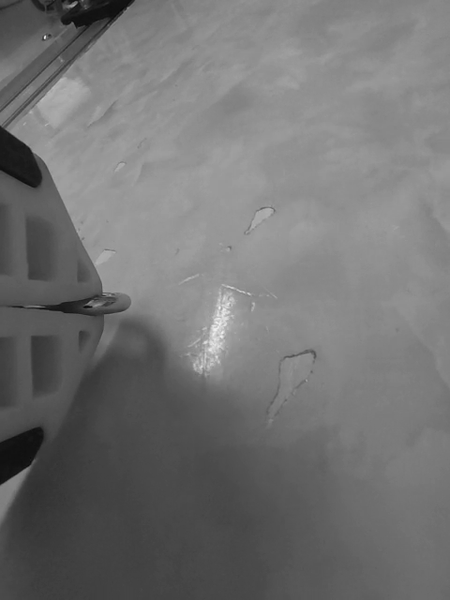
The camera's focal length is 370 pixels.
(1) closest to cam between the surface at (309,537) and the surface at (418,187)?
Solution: Should be the surface at (309,537).
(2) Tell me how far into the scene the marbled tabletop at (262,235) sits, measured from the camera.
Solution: Looks like 11 cm.
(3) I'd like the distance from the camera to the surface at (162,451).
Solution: Estimated at 8 cm.
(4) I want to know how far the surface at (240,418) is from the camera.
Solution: 8 cm or so.
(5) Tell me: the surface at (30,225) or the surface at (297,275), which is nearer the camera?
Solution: That's the surface at (30,225).
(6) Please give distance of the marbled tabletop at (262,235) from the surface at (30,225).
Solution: My estimate is 6 cm.
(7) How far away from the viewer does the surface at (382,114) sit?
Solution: That's 12 cm.
